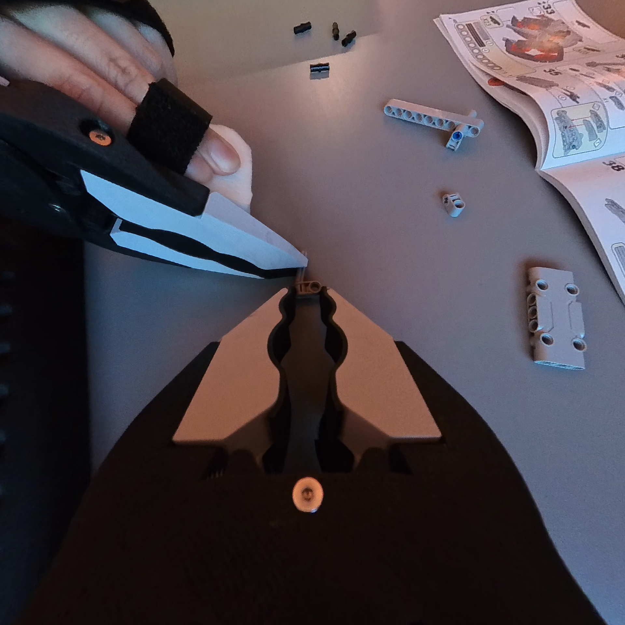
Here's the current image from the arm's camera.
(1) Which has more distance from the camera: the grey table seen at x=372, y=209 or the small grey holed connector seen at x=309, y=287?
A: the small grey holed connector B: the grey table
Solution: B
(2) Which has more distance from the camera: the open instruction booklet seen at x=558, y=101 or the surface at x=336, y=5?
A: the open instruction booklet seen at x=558, y=101 B: the surface at x=336, y=5
Solution: B
(3) Which has more distance from the camera: the grey panel block seen at x=556, y=319 or the surface at x=168, y=1?
A: the surface at x=168, y=1 B: the grey panel block seen at x=556, y=319
Solution: A
(4) Which has more distance from the camera: the surface at x=550, y=311 or the surface at x=540, y=164?
A: the surface at x=550, y=311 B: the surface at x=540, y=164
Solution: B
(5) Which has more distance from the camera: the surface at x=222, y=80 or the surface at x=168, y=224?
A: the surface at x=168, y=224 B: the surface at x=222, y=80
Solution: B
(6) Depth estimate for the surface at x=559, y=14, please.
A: 112 cm B: 24 cm C: 51 cm
Solution: B
(7) Estimate, in the real 3D scene, the distance from the grey panel block seen at x=556, y=319 to the surface at x=540, y=164.
A: 18 cm B: 11 cm
Solution: B
